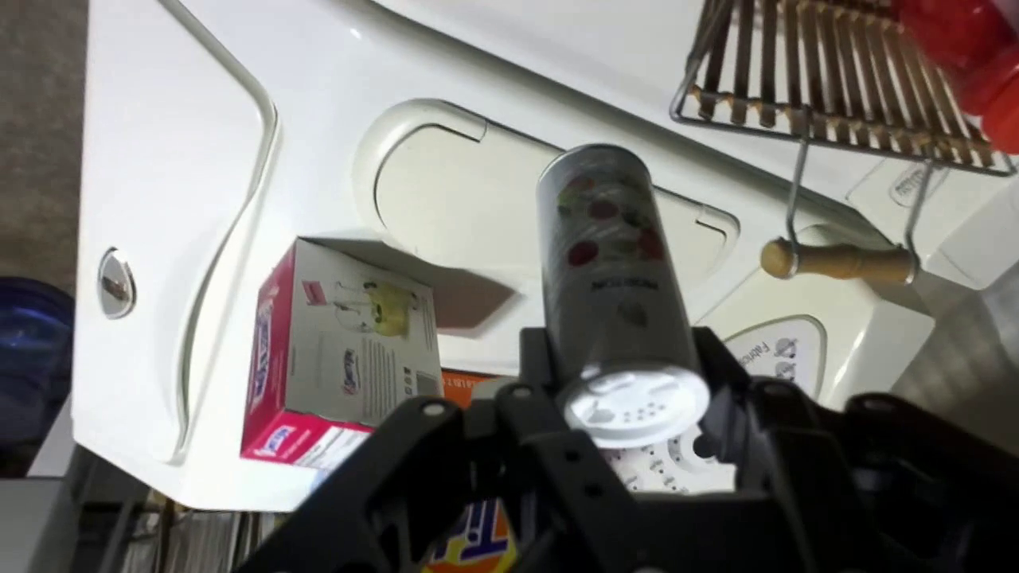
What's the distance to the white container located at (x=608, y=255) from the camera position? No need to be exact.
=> 6 in.
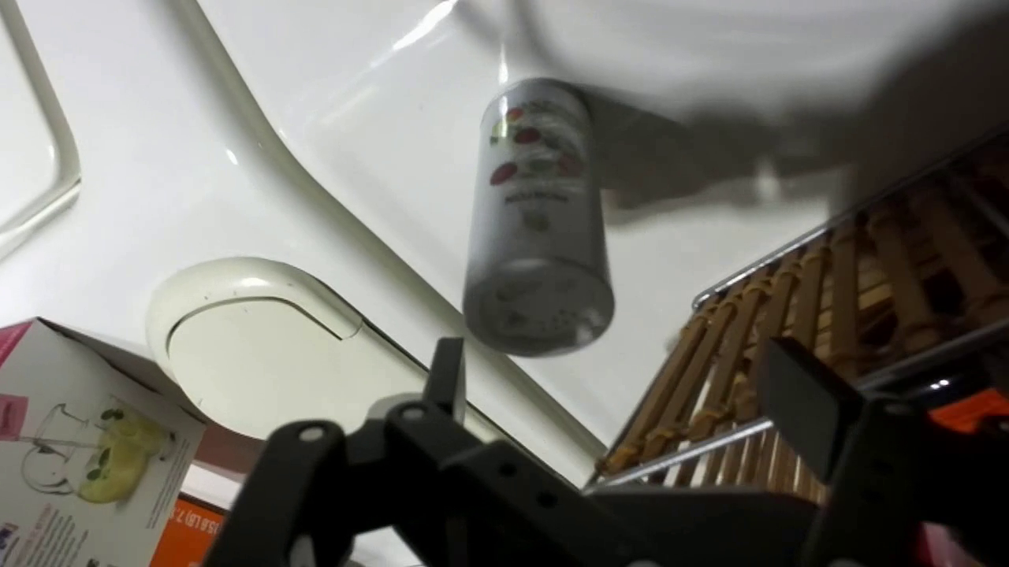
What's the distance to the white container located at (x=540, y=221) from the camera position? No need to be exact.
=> 6 in.
